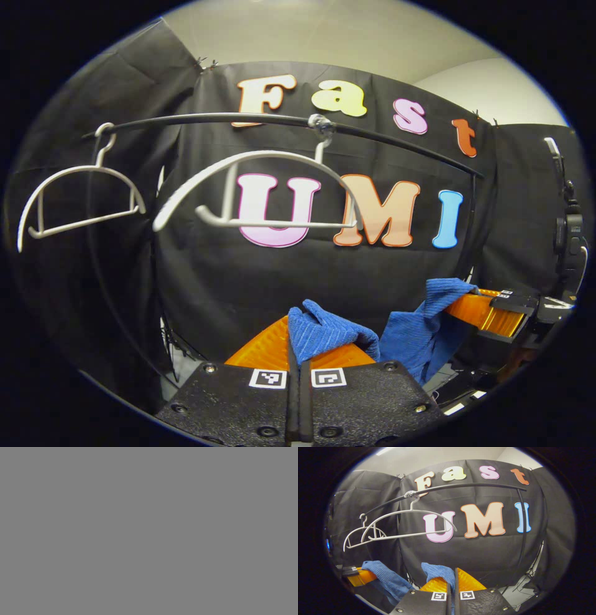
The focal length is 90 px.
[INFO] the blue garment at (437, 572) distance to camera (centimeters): 11.4
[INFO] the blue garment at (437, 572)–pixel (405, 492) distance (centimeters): 111.4
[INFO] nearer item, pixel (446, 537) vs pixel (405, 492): pixel (446, 537)
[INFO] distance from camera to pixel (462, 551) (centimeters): 69.3
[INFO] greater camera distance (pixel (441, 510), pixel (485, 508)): pixel (441, 510)
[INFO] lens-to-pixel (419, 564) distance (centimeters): 83.4
